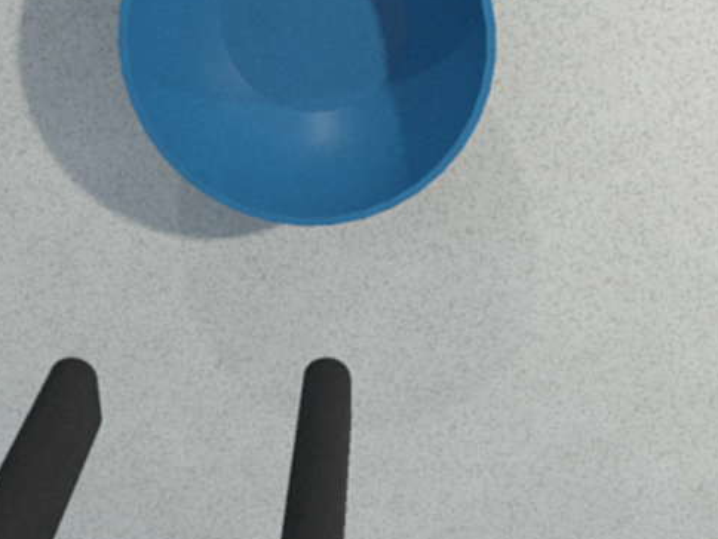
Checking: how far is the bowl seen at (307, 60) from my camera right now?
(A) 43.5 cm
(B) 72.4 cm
(A) 43.5 cm
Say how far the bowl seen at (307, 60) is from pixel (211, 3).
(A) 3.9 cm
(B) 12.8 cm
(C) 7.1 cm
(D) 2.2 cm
(A) 3.9 cm
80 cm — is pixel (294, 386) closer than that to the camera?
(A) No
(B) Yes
(B) Yes
